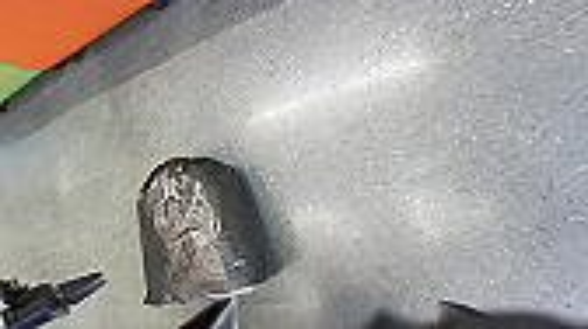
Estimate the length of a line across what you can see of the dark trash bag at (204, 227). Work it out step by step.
True span ≈ 26.6 cm
Opposite edges: (140, 234), (255, 222)
Span in the image = √((255 - 140)² + (234 - 222)²) = 116 px
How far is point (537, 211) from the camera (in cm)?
54.1
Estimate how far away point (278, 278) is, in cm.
76.7
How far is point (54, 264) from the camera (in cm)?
127.4
